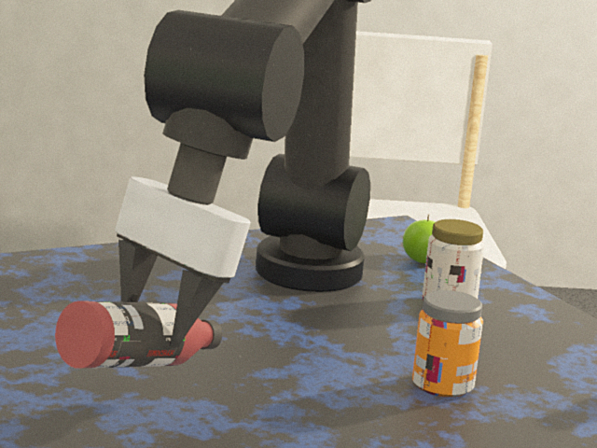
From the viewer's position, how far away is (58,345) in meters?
1.177

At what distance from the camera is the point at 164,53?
3.830 ft

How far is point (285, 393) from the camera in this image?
4.402 feet

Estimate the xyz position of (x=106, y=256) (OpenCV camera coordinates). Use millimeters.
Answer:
(-254, 43, 1697)

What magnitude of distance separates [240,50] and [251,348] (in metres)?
0.418

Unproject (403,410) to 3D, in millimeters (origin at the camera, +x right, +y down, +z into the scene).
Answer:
(108, 192, 1326)

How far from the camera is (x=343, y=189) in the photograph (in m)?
1.603

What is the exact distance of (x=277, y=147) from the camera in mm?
3714

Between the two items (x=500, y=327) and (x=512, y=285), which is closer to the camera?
(x=500, y=327)

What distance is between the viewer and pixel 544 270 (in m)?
3.871

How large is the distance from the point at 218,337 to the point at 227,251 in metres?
0.154

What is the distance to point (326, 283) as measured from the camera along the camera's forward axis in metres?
1.626

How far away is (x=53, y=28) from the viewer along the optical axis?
3.579 m

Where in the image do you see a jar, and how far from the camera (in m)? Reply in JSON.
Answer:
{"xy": [448, 343], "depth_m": 1.338}

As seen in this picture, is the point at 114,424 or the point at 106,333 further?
the point at 114,424

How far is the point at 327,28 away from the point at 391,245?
0.415 metres

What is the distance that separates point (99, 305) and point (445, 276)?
54.9cm

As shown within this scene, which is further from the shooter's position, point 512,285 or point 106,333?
point 512,285
